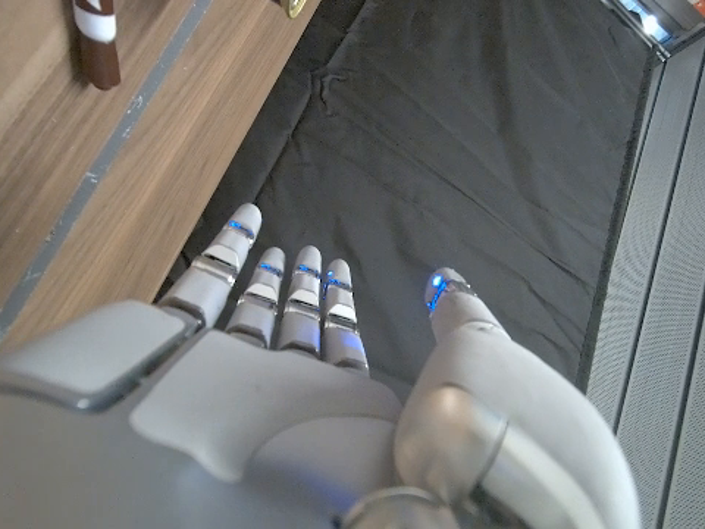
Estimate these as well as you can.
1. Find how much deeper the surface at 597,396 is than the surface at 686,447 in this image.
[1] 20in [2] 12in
2
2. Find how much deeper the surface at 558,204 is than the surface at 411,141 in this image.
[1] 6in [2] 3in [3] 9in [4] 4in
4
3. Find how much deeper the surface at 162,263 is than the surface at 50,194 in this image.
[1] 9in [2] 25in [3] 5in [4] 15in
1
